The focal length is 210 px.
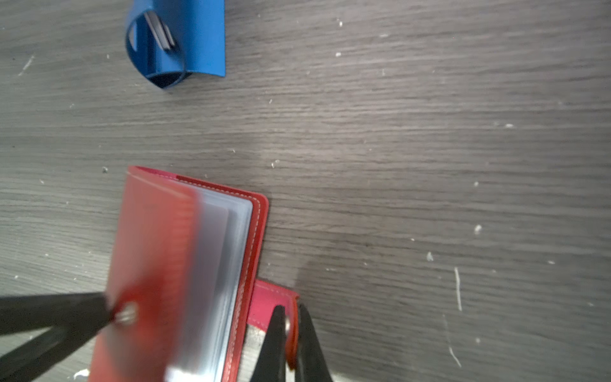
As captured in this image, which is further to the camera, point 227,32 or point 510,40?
point 227,32

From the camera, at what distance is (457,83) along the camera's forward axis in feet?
0.302

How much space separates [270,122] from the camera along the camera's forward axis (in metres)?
0.113

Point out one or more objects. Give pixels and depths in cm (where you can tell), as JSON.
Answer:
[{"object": "blue rack", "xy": [185, 43], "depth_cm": 10.9}, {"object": "cover", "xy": [149, 264]}]

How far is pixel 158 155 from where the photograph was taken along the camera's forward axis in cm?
13.0

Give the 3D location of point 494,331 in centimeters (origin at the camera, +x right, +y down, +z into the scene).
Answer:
(8.1, 5.3, 8.6)

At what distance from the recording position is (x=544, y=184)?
0.084 meters

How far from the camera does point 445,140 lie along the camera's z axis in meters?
0.093

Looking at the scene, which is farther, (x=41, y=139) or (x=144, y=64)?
(x=41, y=139)

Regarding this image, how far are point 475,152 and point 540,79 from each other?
3.4 centimetres

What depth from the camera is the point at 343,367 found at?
0.329 ft

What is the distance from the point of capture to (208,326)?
4.34 inches

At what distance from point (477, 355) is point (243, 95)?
15.5 centimetres

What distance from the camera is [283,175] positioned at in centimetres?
11.0

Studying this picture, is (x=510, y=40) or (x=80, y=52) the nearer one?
(x=510, y=40)

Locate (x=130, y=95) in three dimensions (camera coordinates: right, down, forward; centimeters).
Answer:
(-10.5, -5.8, 13.7)

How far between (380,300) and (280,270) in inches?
1.91

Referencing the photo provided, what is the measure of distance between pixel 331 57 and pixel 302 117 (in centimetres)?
3.1
